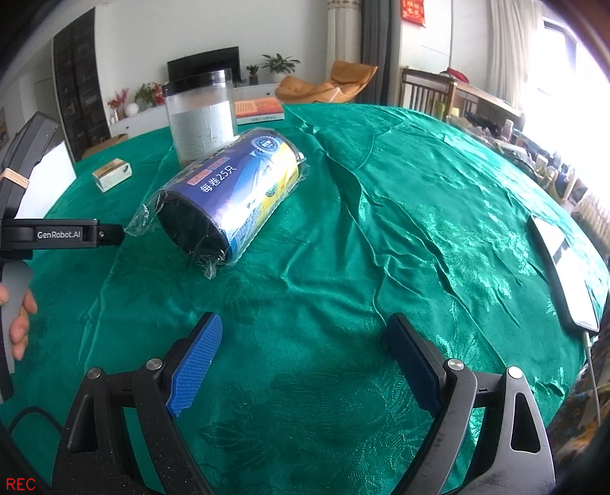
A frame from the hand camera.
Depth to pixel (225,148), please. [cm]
14 cm
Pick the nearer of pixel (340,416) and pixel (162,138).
pixel (340,416)
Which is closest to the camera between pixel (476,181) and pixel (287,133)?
pixel (476,181)
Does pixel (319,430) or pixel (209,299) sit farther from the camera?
pixel (209,299)
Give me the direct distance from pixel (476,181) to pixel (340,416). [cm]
32 cm
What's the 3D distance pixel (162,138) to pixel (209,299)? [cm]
44 cm
